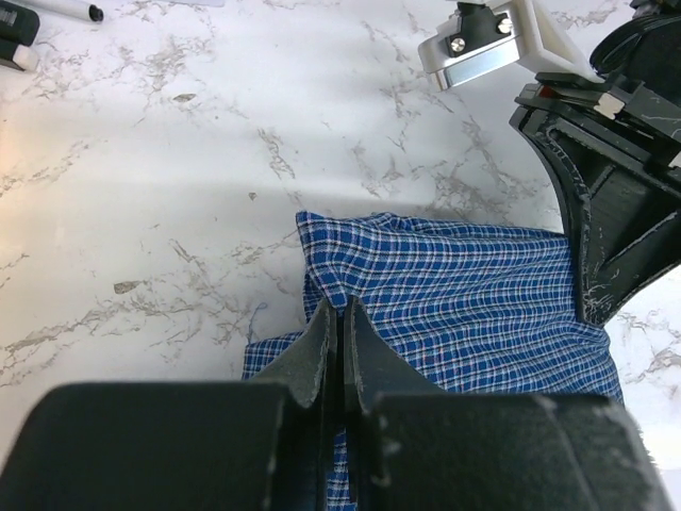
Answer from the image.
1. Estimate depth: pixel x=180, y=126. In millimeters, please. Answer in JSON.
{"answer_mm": 271}
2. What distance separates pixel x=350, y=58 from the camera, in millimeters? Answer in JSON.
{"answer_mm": 292}
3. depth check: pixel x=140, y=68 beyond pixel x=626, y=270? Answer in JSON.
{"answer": true}
